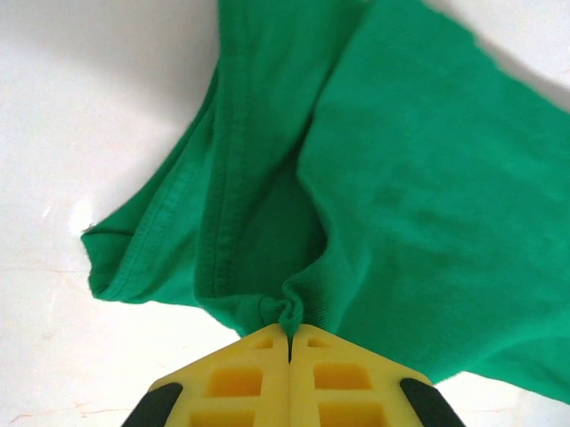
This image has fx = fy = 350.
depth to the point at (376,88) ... 6.6 inches.
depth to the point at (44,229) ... 6.3 inches.
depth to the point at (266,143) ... 6.4 inches.
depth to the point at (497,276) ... 8.6 inches.
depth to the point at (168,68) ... 5.8 inches.
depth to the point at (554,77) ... 7.5 inches.
